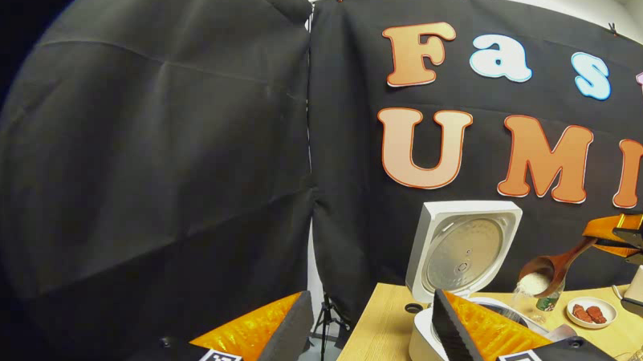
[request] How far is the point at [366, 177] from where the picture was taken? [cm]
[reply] Roughly 98.4 cm.
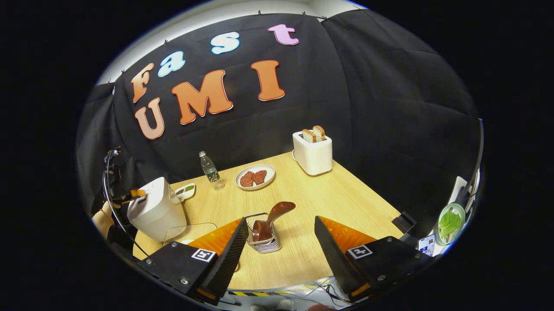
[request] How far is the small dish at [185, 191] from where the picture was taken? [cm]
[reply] Roughly 67.8 cm.
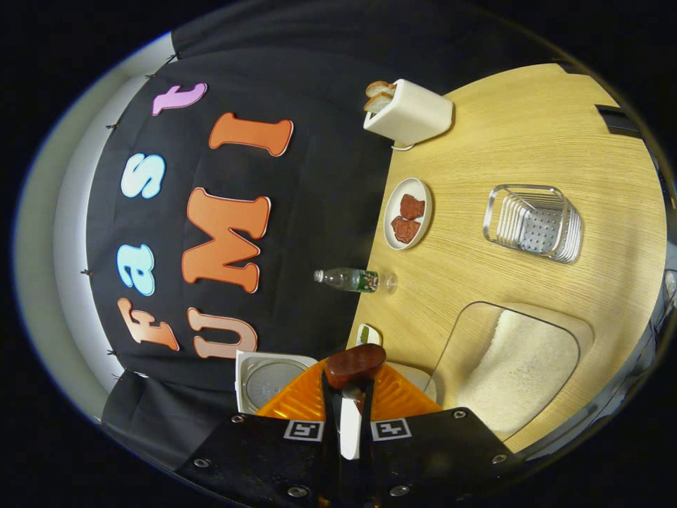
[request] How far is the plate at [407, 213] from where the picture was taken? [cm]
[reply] Roughly 57.2 cm.
